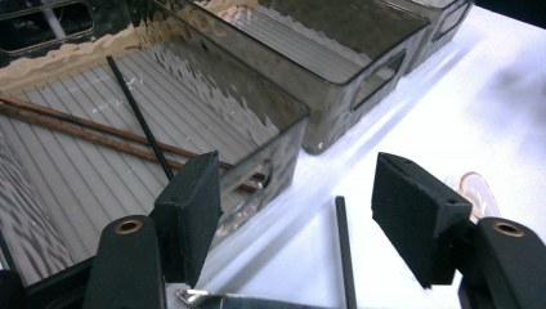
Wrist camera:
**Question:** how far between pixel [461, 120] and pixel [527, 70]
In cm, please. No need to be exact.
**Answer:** 17 cm.

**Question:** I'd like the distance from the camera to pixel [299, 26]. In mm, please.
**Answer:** 366 mm.

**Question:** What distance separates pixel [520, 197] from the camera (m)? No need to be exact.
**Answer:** 0.23 m.

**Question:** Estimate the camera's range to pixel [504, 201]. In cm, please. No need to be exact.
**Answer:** 23 cm.

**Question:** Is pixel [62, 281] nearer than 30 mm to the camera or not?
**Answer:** No.

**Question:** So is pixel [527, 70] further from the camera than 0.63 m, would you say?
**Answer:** No.

